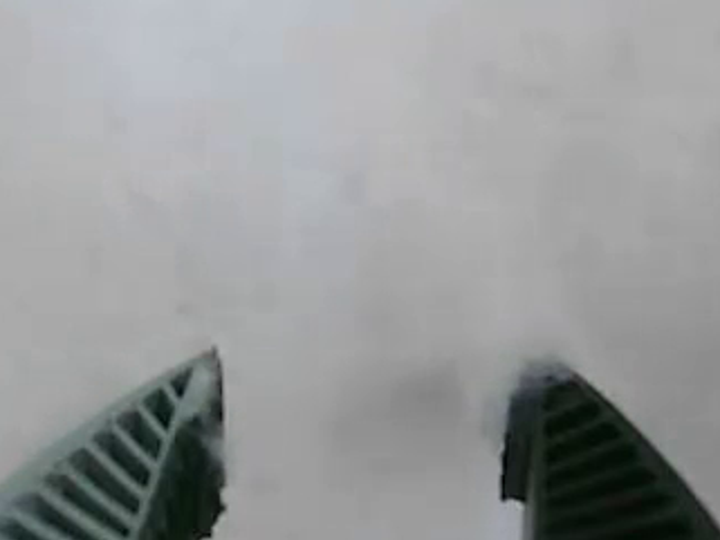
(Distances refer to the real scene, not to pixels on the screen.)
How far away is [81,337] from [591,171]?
7.0 cm

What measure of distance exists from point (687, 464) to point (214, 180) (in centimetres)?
7.0

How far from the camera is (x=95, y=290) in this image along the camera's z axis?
5.27 inches

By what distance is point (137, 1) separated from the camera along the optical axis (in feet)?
0.42

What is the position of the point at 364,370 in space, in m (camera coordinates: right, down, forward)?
(0.000, 0.013, 0.134)

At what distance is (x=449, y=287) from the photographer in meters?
0.13

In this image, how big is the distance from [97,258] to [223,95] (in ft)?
0.09

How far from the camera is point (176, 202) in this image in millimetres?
132

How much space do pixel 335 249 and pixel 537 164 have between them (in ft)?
0.09

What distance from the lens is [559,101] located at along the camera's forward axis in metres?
0.13

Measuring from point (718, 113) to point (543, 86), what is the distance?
0.070ft

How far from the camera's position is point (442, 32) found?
129mm

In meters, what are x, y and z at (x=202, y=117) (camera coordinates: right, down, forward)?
(-0.020, -0.020, 0.131)

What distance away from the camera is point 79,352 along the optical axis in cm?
13.5

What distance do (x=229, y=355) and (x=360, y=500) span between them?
0.03 metres

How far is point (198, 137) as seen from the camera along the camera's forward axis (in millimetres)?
131

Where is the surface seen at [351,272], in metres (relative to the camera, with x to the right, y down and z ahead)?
(-0.001, 0.000, 0.133)

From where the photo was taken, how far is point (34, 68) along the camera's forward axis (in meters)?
0.13
